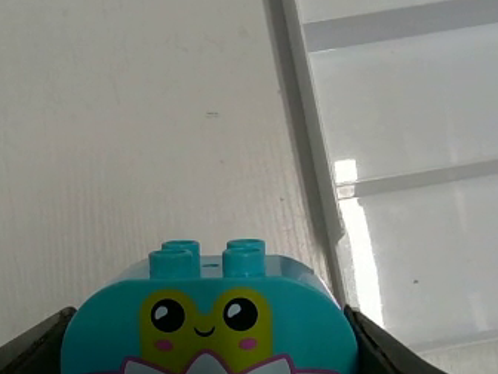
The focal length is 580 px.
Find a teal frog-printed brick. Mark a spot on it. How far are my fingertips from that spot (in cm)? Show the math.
Where the fingertips would meet: pixel (212, 324), depth: about 14.9 cm
Teal frog-printed brick: pixel (208, 346), depth: about 12.1 cm
Ahead = object depth - fingertip depth = 12.1 - 14.9 = -2.8 cm
Right of the fingertips: about 0.0 cm
Down from the fingertips: about 0.1 cm
Straight-line distance = sqrt(ahead^2 + right^2 + down^2) = sqrt((-2.8)^2 + 0.0^2 + 0.1^2) = 2.8 cm
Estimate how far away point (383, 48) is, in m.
0.30
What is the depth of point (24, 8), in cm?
31.3
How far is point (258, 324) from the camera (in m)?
0.12
